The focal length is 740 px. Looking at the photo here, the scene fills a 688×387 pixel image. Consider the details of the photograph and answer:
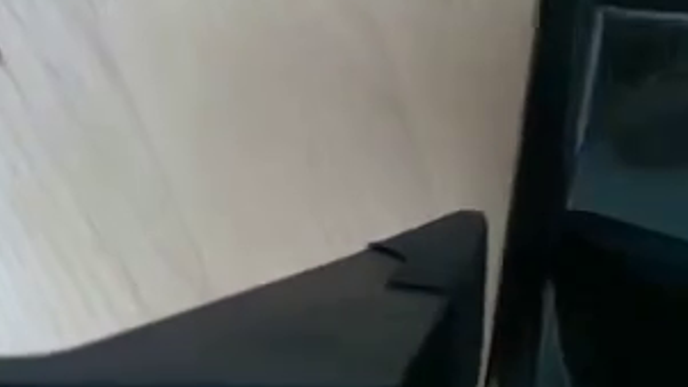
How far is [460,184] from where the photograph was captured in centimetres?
14.0

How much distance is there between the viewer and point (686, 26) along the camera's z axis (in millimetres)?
117

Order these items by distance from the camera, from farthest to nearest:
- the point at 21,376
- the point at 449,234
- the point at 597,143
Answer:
1. the point at 597,143
2. the point at 449,234
3. the point at 21,376

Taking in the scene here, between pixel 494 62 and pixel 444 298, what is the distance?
0.079 meters

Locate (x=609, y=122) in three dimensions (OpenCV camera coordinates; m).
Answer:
(0.047, -0.012, 0.127)

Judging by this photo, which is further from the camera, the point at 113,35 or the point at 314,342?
the point at 113,35

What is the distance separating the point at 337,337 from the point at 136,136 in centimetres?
10.6

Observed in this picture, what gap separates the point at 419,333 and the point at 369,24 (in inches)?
3.54

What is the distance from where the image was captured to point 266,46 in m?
0.136

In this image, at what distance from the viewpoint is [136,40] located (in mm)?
139

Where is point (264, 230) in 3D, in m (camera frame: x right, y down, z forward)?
(-0.015, 0.007, 0.150)

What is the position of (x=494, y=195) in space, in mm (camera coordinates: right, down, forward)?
(29, 0, 140)

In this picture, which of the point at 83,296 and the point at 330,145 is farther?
the point at 83,296

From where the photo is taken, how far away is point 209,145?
0.145 meters

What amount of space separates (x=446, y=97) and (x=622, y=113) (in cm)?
3.2

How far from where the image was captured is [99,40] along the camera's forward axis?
0.140 metres

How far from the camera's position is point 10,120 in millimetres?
149

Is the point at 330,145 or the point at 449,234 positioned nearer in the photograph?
the point at 449,234

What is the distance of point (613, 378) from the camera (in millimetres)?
77

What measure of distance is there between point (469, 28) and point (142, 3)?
0.059 metres

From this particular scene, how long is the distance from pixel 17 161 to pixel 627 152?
4.56 inches

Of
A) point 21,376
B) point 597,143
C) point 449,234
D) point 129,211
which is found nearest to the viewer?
point 21,376

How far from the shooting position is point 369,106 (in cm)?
13.7
